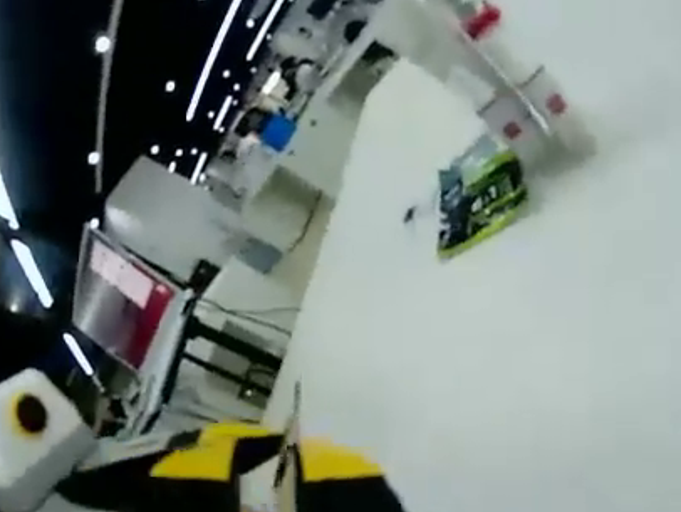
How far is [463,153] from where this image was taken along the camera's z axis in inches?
15.56

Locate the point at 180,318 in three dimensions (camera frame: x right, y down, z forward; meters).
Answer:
(-0.263, 0.102, 0.532)

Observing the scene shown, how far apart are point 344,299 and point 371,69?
345.3 cm

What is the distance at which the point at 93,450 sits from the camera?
5.45 inches

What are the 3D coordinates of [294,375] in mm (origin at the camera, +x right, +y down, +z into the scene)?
(-63, 172, 485)

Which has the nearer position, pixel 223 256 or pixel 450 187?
pixel 450 187

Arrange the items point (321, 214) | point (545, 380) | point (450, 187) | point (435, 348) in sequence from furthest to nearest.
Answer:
point (321, 214) → point (450, 187) → point (435, 348) → point (545, 380)

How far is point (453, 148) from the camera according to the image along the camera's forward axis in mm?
427

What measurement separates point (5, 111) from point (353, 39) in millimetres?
3248

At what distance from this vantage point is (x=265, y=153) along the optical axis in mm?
3349

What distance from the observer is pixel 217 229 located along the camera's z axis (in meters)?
4.590

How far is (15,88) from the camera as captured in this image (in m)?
1.644

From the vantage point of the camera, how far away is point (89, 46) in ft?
7.250

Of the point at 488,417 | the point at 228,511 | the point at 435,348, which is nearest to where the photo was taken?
the point at 228,511

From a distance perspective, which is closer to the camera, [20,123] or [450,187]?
[450,187]

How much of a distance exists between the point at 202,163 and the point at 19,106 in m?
3.489

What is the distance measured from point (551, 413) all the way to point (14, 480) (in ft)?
0.931

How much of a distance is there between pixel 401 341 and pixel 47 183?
4091mm

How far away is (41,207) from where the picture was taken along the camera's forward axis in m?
2.825

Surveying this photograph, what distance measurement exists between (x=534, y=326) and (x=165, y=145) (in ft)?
19.511

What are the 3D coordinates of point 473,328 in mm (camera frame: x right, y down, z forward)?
(107, 53, 259)

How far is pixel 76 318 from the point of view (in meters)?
0.670

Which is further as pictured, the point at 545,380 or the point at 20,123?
the point at 20,123
